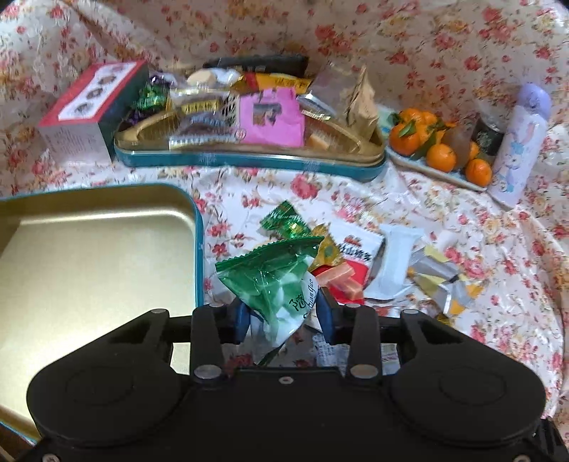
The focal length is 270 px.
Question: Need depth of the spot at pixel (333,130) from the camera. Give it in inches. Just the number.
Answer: 10.4

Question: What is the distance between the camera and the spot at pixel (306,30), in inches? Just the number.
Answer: 10.9

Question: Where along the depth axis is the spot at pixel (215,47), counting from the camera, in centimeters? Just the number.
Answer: 31.5

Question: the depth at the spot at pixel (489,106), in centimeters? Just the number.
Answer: 30.0

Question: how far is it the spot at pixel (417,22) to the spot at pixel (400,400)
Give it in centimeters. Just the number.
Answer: 38.0

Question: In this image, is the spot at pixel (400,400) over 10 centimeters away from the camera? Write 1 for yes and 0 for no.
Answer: 0

